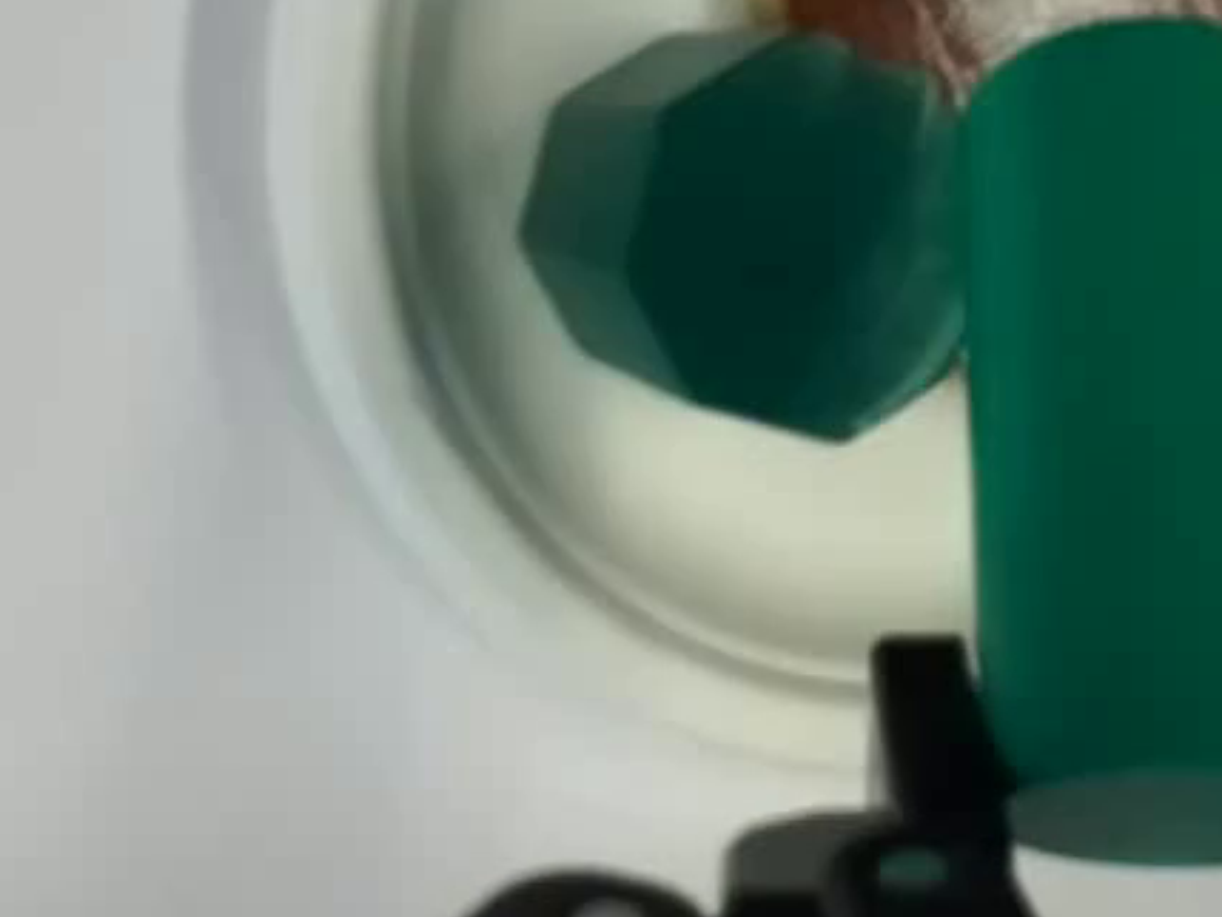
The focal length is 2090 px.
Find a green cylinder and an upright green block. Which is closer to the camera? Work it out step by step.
Green cylinder: at (1172, 428), depth ≈ 15.2 cm
Upright green block: at (744, 232), depth ≈ 19.9 cm
Comparison: 15.2 < 19.9
Closer to the camera: green cylinder
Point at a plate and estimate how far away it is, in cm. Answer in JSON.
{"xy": [713, 525], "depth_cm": 24.8}
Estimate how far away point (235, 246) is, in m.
0.224
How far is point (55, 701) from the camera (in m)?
0.229
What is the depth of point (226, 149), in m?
0.222
